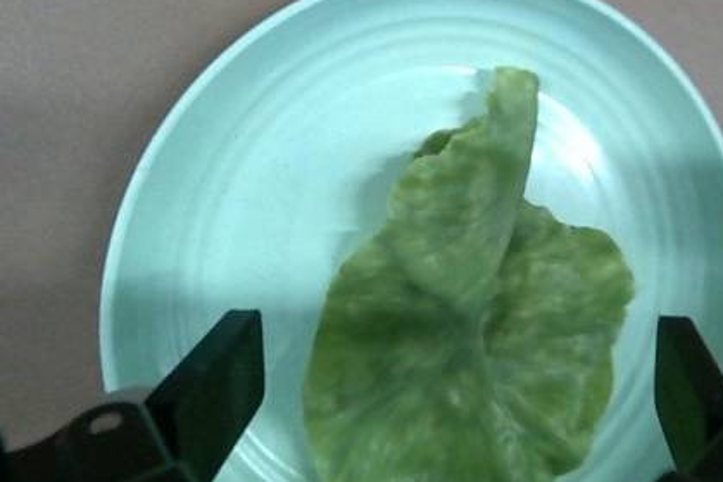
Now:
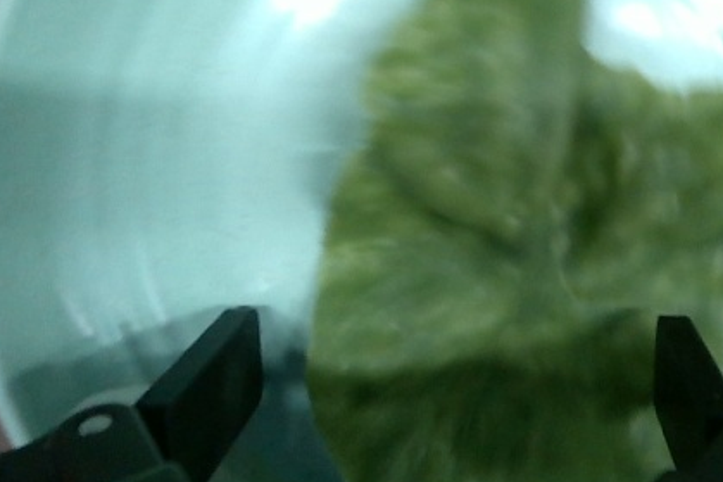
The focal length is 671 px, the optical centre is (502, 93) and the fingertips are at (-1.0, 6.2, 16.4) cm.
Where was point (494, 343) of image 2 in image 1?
[431, 379]
